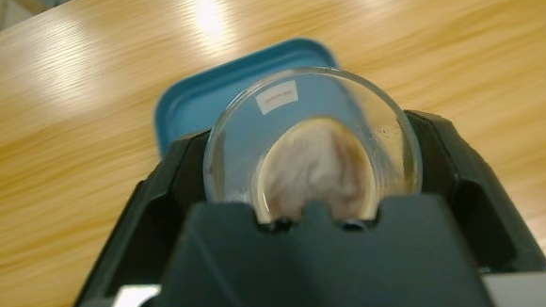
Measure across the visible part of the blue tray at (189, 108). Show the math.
Real size ≈ 16.4 cm
Edges: (155, 126), (319, 43)
Size in pixels = √((319 - 155)² + (126 - 43)²) = 184 px
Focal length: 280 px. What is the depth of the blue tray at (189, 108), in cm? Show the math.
Depth = focal length · real size / size in pixels = 280 · 16.4 / 184 = 25.0 cm
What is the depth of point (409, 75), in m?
0.241
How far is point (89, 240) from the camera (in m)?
0.235
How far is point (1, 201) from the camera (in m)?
0.260
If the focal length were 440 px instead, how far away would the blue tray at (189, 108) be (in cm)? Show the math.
Depth = focal length · real size / size in pixels = 440 · 16.4 / 184 = 39.2 cm
